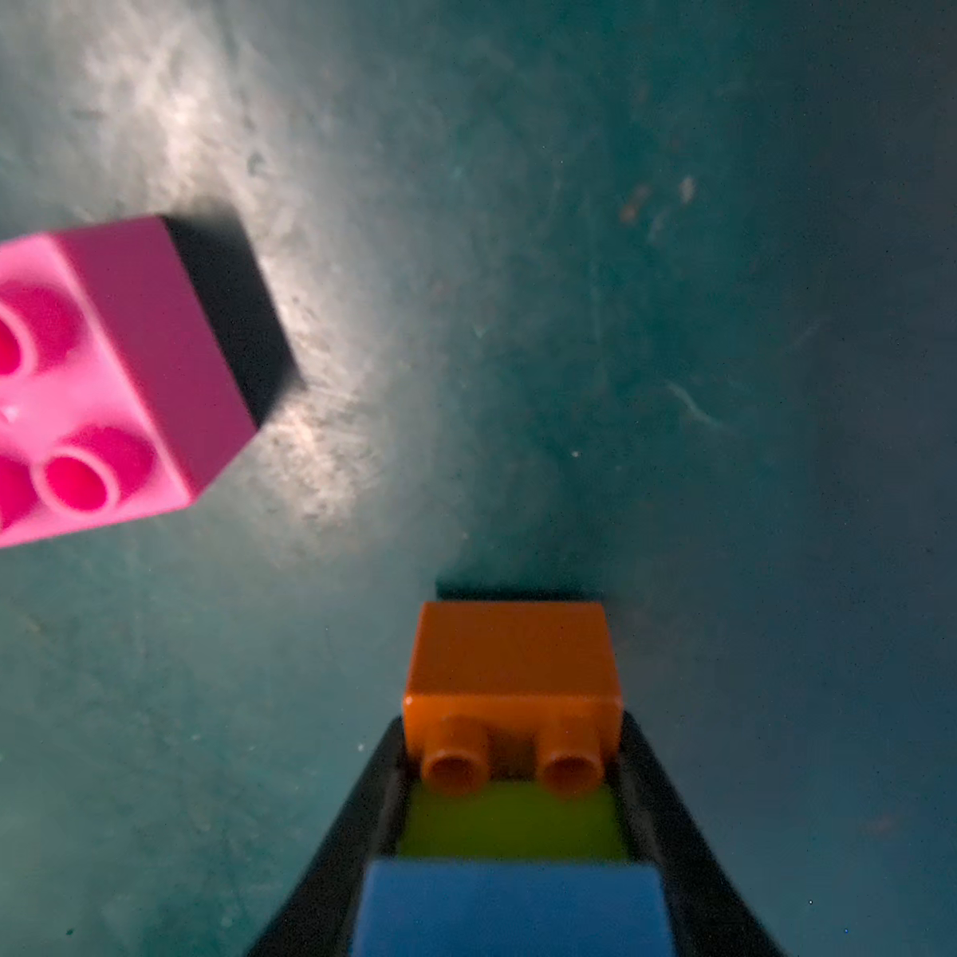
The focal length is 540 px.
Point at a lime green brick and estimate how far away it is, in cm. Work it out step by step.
Pixel: (508, 822)
Edges: (406, 818), (619, 823)
Span in pixels = sqrt((619 - 406)^2 + (823 - 818)^2) = 213 px
Physical span: about 3.0 cm
Depth = focal length * physical span / span in pixels = 540 * 3.0 / 213 = 7.6 cm
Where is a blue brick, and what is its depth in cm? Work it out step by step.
Pixel: (439, 908)
Edges: (359, 907), (665, 907)
Span in pixels = 665 - 359 = 306 px
Physical span: about 3.3 cm
Depth = focal length * physical span / span in pixels = 540 * 3.3 / 306 = 5.8 cm
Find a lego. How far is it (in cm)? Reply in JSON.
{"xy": [34, 360], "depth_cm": 5.6}
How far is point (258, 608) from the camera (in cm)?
10.0
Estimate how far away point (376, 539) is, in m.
0.093
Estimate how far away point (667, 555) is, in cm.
9.4
